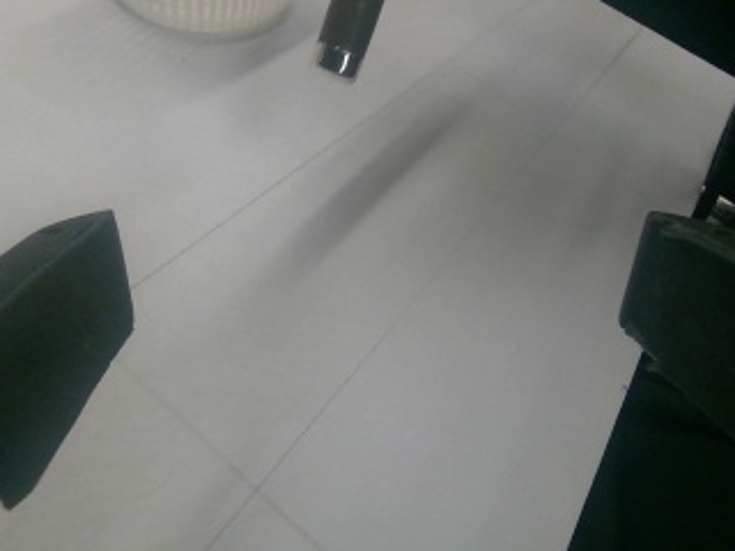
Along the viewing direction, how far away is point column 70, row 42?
268 millimetres.
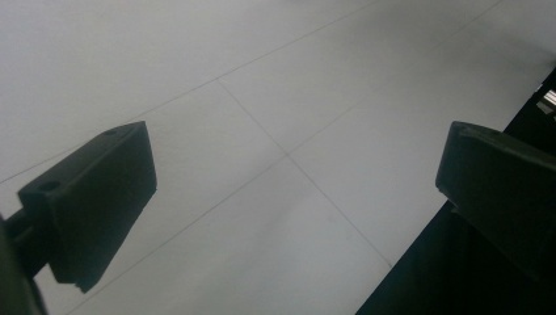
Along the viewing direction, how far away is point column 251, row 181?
205 millimetres.
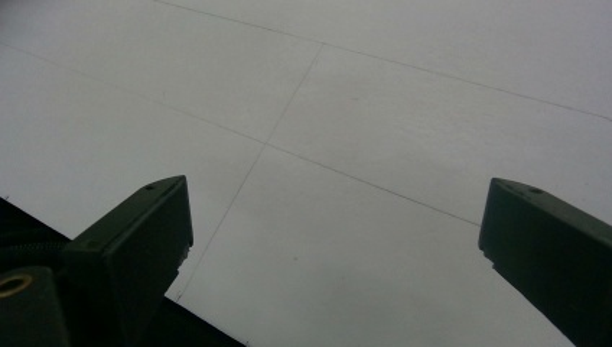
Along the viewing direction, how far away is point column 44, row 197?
216 millimetres.
